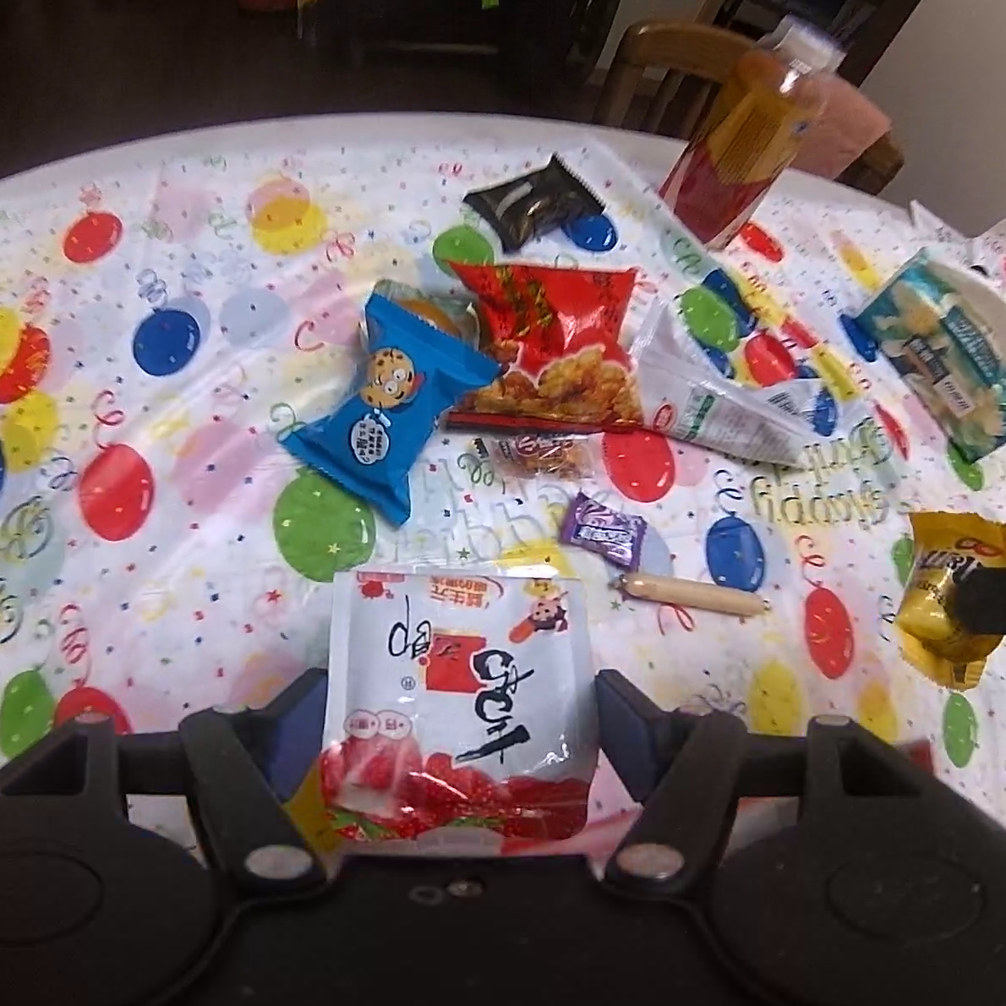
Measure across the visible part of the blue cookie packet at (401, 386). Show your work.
Real size ≈ 8.2 cm
Edges: (340, 485), (438, 329)
Apparent size = √((438 - 340)² + (485 - 329)²) = 184 px
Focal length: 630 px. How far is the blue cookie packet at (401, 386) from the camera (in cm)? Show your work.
Distance = focal length · real size / apparent size = 630 · 8.2 / 184 = 28.1 cm
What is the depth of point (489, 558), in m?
0.289
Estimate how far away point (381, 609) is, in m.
0.164
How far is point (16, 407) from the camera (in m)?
0.265
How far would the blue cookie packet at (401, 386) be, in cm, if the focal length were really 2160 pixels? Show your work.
Distance = focal length · real size / apparent size = 2160 · 8.2 / 184 = 96.3 cm
